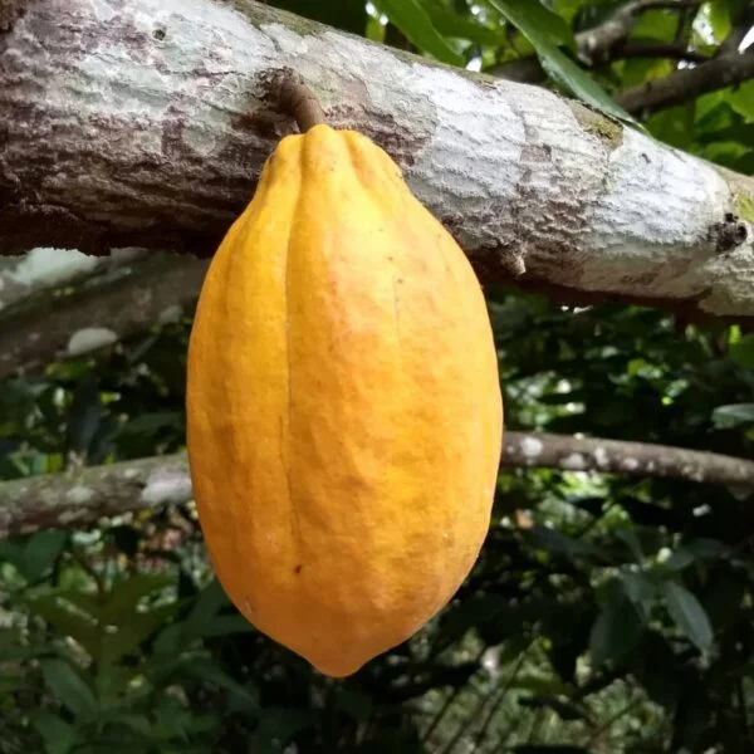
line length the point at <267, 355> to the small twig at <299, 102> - 3.8 inches
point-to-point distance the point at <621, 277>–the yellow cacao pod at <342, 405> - 8.5 inches
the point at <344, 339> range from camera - 16.7 inches
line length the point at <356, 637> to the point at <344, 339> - 3.6 inches
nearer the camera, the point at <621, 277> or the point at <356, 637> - The point at <356, 637>
